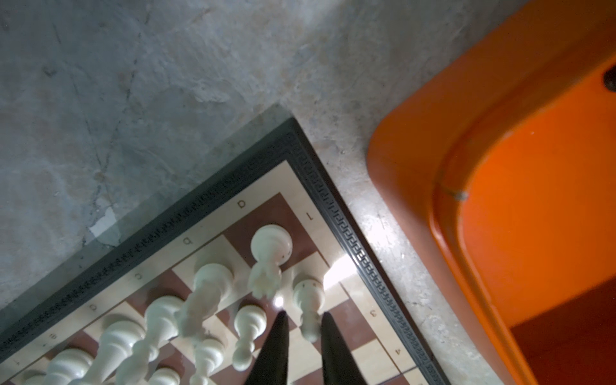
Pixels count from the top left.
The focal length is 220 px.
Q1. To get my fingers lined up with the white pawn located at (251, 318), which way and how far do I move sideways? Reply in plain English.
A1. Measured left/right from the fingertips, the white pawn located at (251, 318) sits 1.0 inches left.

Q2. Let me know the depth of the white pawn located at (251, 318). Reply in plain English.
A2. The scene depth at the white pawn located at (251, 318) is 4.2 inches.

